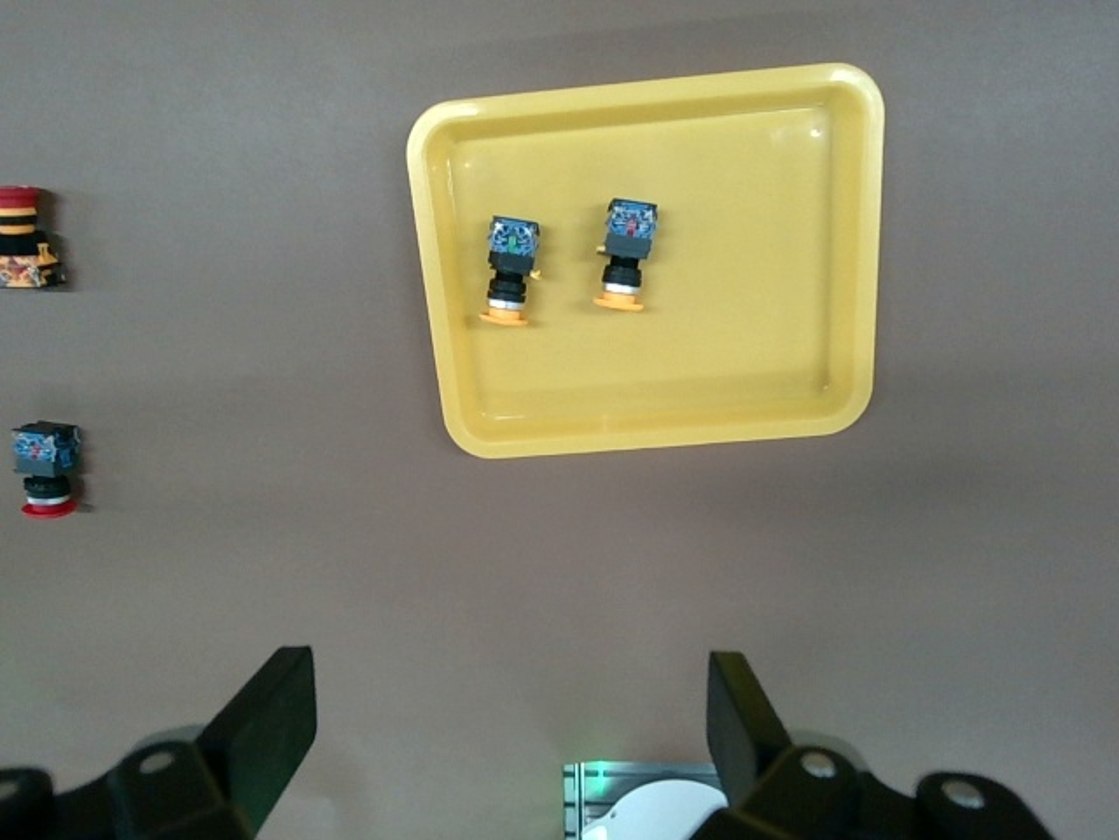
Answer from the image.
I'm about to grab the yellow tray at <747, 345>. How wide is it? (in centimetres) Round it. Best guess: 33cm.
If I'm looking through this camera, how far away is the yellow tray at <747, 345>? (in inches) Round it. Roughly 21in from the viewpoint.
